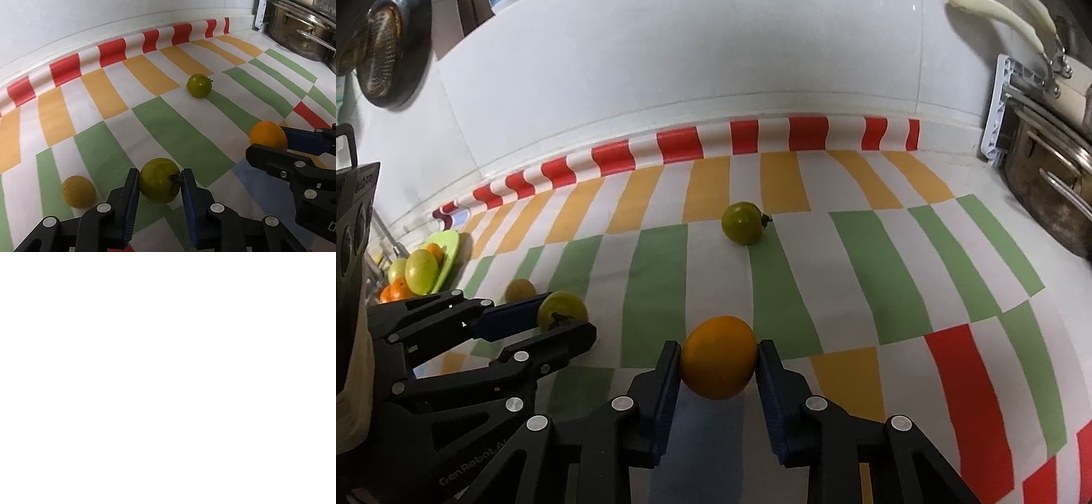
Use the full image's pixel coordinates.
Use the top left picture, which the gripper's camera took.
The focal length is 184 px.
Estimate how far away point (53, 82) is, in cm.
22.9
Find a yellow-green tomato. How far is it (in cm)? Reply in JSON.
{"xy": [159, 185], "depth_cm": 10.5}
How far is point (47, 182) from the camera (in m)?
0.140
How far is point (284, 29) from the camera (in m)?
0.331
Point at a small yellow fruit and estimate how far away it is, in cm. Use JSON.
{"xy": [78, 191], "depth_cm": 11.7}
